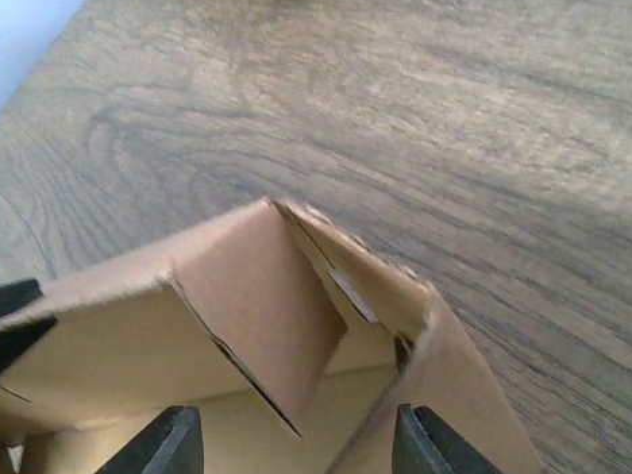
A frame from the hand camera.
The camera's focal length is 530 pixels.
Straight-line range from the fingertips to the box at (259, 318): 0.030 meters.
